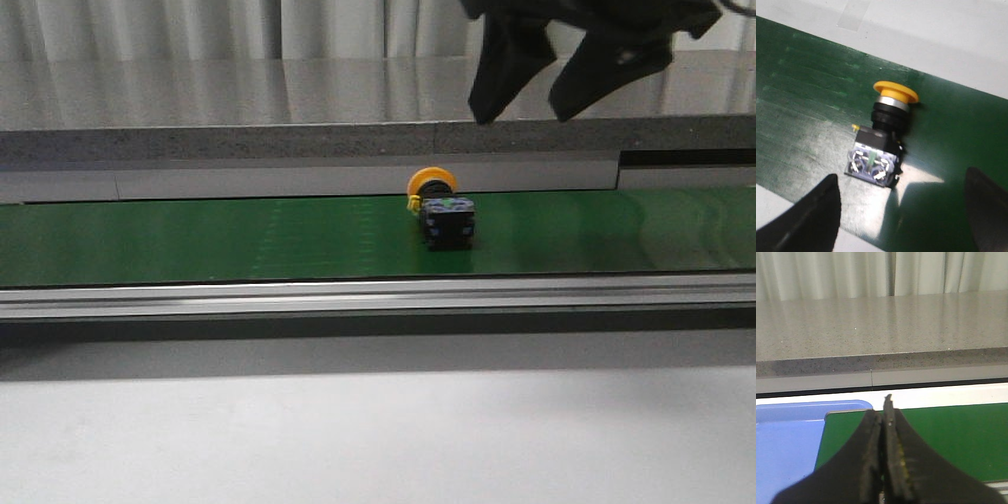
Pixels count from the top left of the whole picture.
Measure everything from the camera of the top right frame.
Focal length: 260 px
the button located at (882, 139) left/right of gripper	left
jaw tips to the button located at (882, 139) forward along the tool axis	0.08 m
